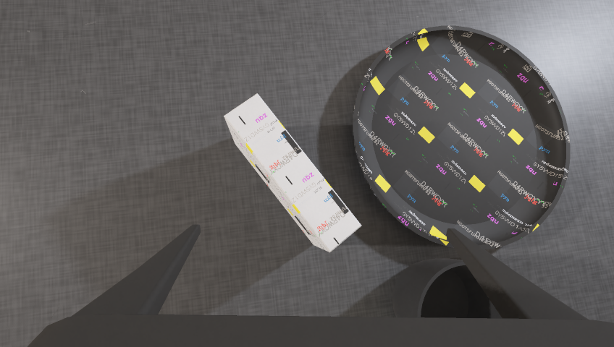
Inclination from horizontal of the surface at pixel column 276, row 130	0 deg
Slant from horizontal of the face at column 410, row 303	89 deg
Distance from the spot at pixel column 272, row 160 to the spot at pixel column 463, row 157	20cm
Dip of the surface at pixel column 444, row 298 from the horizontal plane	0 deg
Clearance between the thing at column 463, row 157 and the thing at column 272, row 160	4cm
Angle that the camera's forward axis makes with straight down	12 deg
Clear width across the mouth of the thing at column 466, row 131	21cm
